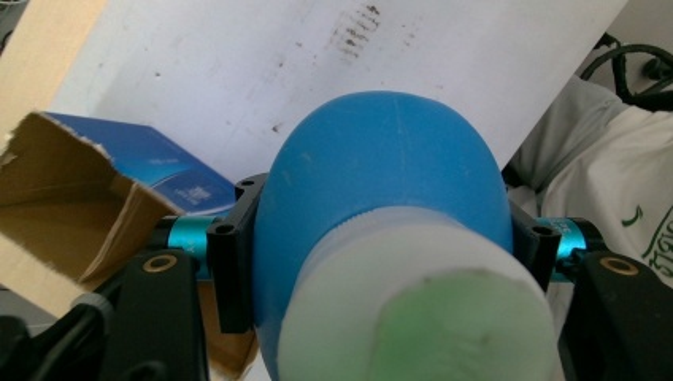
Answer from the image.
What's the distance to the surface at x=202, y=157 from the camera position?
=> Looks like 17 in.
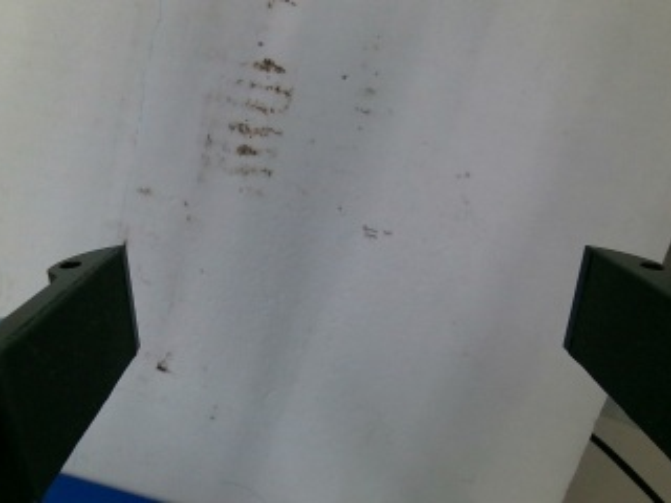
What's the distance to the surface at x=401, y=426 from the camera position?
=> Looks like 11 in.
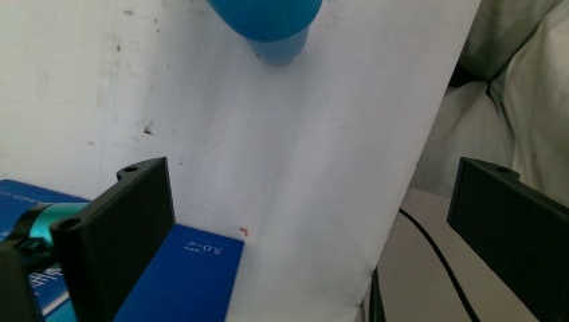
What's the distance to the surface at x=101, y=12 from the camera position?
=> Looks like 10 in.
